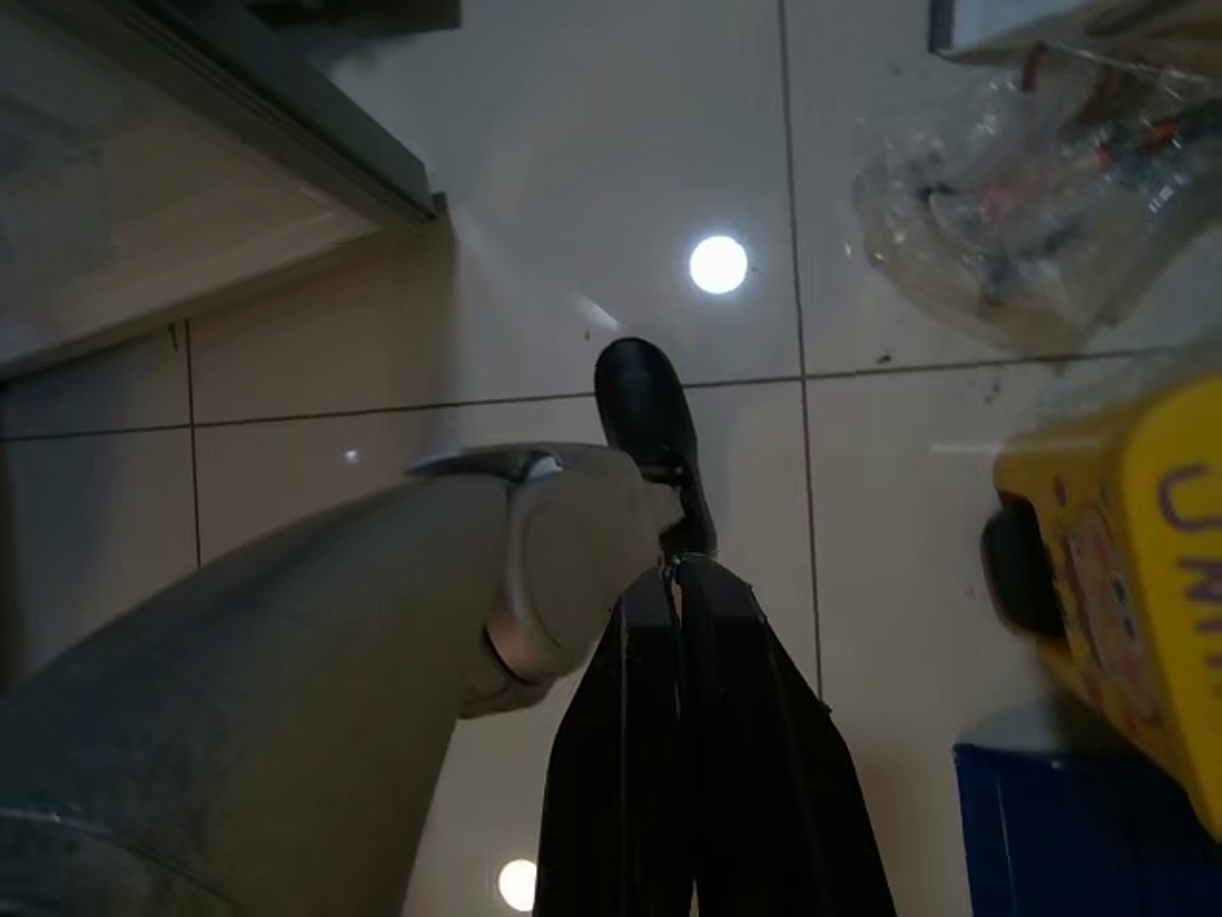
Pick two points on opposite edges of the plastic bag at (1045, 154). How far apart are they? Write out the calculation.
True size ~ 21.1 cm
Endpoints: (1003, 346), (1068, 51)
Apparent size = sqrt((1068 - 1003)**2 + (346 - 51)**2) = 302 px
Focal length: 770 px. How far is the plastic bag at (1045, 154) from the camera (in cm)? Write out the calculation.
Distance from the camera = focal length * true size / apparent size = 770 * 21.1 / 302 = 53.8 cm
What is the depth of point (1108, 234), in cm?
53.8
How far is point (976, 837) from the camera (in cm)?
58.3
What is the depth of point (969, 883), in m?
0.583
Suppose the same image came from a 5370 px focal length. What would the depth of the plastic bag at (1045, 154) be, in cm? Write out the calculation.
Distance from the camera = focal length * true size / apparent size = 5370 * 21.1 / 302 = 375.2 cm
